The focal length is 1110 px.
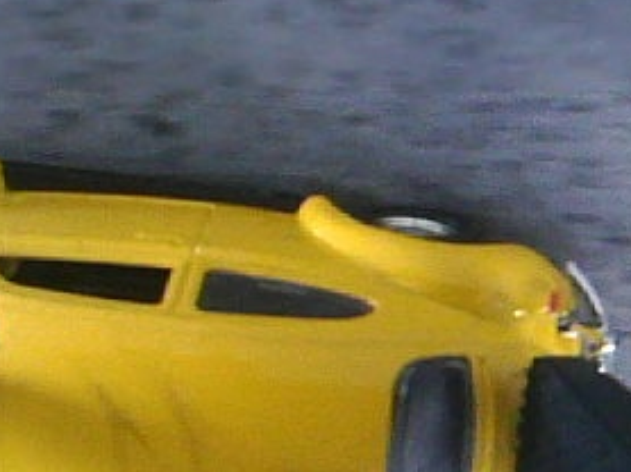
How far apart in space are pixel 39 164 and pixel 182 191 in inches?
0.79

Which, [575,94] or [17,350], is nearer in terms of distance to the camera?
[17,350]

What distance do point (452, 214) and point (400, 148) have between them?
12 millimetres

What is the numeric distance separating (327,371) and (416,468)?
13 millimetres

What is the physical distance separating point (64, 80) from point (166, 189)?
0.066ft

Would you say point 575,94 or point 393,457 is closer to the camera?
point 393,457

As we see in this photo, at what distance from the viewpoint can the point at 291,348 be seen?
4.53 inches

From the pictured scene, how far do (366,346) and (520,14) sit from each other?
54mm

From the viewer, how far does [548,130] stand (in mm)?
149

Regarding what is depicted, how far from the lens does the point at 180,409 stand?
4.44 inches

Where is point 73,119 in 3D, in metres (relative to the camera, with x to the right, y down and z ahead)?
(-0.033, -0.016, 0.149)

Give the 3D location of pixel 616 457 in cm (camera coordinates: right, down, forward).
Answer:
(2.5, 1.8, 9.6)

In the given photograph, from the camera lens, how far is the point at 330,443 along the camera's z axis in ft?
0.38

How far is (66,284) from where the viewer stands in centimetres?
11.9

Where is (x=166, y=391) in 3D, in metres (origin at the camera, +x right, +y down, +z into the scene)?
(-0.015, 0.016, 0.113)

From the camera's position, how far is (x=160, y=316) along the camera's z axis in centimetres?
11.4

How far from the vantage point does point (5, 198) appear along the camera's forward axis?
126 mm

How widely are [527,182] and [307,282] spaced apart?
0.145ft

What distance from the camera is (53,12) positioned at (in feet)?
0.48

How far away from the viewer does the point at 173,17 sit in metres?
0.14
